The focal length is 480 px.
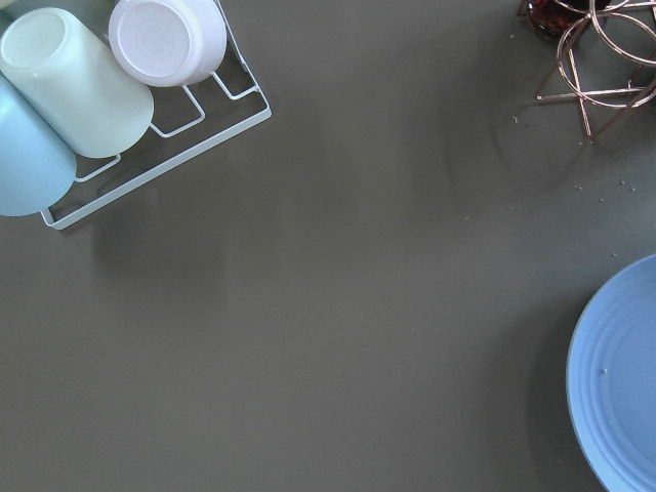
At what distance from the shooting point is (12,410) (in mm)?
406

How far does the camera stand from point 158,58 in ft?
1.000

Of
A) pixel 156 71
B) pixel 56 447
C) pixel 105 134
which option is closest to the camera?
pixel 156 71

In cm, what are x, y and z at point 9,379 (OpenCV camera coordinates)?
(-27.7, 11.4, 41.2)

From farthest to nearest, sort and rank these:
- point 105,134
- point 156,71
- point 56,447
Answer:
point 56,447 → point 105,134 → point 156,71

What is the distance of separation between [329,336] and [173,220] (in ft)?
0.577

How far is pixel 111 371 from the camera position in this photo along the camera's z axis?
409 mm

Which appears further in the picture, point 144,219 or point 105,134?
point 144,219

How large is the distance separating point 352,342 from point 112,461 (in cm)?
22.1

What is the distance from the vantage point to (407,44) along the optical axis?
0.457 metres

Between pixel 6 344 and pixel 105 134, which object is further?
pixel 6 344

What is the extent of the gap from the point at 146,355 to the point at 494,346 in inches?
11.61

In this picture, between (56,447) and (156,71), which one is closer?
(156,71)

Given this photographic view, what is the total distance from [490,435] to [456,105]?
0.289 metres

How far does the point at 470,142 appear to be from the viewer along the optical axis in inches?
17.07

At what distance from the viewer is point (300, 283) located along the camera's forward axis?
415mm

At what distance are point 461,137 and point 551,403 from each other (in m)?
0.239

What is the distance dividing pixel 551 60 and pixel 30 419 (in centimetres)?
56.6

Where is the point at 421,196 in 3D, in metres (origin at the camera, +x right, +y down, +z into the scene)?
(0.083, -0.047, 0.425)

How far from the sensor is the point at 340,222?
425mm

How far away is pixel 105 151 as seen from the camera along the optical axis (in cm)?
34.9

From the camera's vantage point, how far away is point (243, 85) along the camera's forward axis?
1.494 feet

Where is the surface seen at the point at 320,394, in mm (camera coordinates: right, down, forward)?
(-7, 120, 395)
